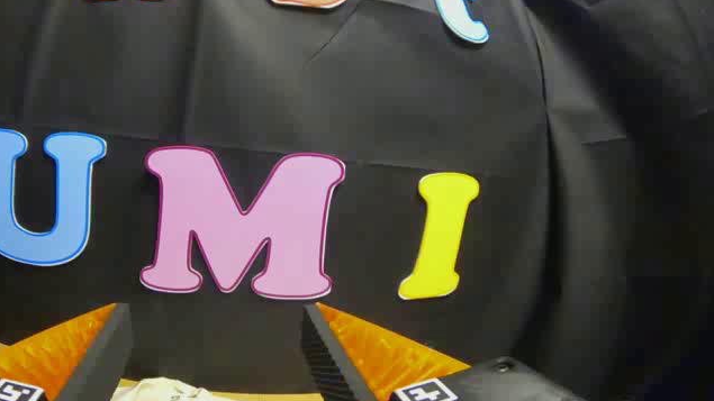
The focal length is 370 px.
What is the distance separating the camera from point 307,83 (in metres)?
0.66

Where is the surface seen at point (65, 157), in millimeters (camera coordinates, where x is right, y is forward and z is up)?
(-515, 485, 75)

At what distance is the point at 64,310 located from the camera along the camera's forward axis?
1.729ft

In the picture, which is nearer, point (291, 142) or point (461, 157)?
point (291, 142)

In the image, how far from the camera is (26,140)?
455 mm

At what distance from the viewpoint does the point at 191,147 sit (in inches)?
22.49

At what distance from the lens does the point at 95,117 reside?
0.51 metres

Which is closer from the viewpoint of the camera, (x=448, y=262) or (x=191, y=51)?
(x=191, y=51)

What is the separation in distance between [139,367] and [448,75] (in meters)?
1.01

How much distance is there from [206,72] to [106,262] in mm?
459

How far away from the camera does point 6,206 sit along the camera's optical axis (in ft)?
1.45

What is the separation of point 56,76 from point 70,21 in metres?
0.15

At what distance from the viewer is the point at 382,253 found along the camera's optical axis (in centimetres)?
72.8

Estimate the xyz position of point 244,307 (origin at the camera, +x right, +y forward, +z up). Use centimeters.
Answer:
(-19.6, 63.5, -23.5)

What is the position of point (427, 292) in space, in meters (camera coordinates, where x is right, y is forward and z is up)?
(0.174, 0.785, -0.232)

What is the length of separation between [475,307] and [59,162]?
3.285 feet

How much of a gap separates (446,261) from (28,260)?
2.890 ft

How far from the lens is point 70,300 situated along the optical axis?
52.6 cm

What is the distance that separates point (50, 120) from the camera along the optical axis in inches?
18.70

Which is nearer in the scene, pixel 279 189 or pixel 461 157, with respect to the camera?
pixel 279 189

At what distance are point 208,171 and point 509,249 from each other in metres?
0.77
